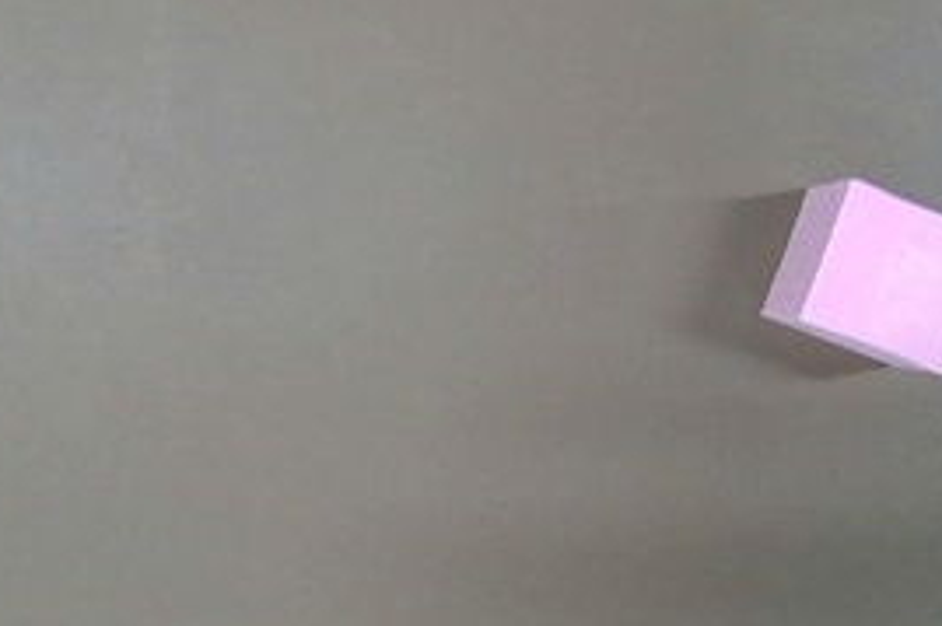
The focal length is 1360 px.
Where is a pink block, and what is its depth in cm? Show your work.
Position in the image: (880, 278)
Edge pixels: (854, 348), (908, 204)
Size in pixels = √((908 − 854)² + (348 − 204)²) = 154 px
Actual size ≈ 6.1 cm
Distance from the camera = focal length × actual size / size in pixels = 1360 × 6.1 / 154 = 53.9 cm
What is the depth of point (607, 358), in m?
0.601
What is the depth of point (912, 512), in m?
0.593
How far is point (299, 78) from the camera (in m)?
0.611
